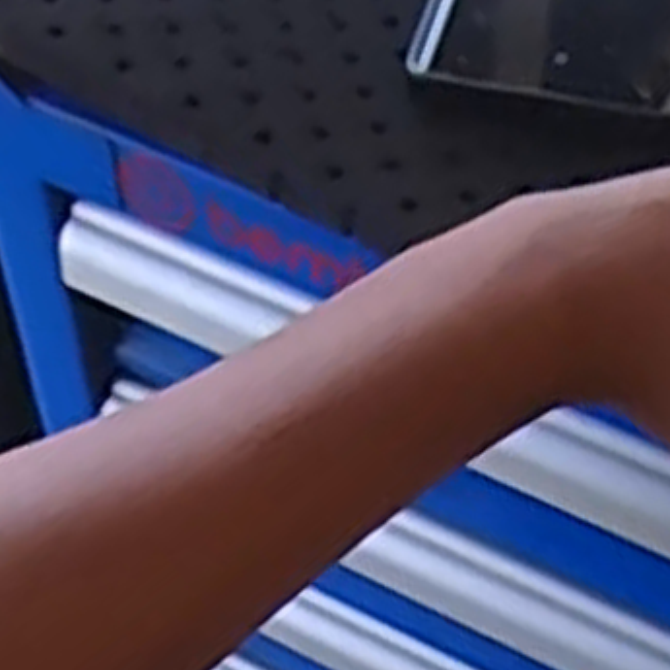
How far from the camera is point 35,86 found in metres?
0.442

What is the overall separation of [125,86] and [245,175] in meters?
0.045

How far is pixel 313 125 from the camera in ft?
1.355

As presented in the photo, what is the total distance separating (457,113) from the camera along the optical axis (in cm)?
41.6

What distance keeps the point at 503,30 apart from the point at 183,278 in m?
0.125

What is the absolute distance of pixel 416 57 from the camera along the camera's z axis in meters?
0.426

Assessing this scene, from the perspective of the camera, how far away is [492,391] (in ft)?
1.010

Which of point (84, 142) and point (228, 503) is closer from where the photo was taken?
point (228, 503)

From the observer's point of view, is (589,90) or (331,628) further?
(331,628)

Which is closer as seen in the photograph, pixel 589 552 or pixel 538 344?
pixel 538 344

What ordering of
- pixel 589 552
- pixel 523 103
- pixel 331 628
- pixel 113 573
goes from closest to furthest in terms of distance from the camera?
pixel 113 573, pixel 523 103, pixel 589 552, pixel 331 628

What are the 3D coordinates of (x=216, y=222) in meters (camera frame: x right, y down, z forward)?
(-0.033, -0.031, 0.429)

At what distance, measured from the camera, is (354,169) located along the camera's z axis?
1.324 feet

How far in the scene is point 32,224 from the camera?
483 mm

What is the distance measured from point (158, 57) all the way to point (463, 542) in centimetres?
17.4

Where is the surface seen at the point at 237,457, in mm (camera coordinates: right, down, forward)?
(-19, 24, 296)

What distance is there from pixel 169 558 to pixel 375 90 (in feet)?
0.604

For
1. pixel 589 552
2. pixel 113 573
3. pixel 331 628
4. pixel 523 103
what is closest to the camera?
pixel 113 573

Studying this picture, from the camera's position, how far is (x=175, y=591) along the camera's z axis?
293 mm

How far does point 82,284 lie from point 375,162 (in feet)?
0.411

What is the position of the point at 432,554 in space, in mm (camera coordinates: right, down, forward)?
(32, 72, 485)

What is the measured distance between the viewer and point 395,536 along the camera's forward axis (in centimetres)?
48.7

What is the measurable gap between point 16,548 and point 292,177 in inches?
5.90
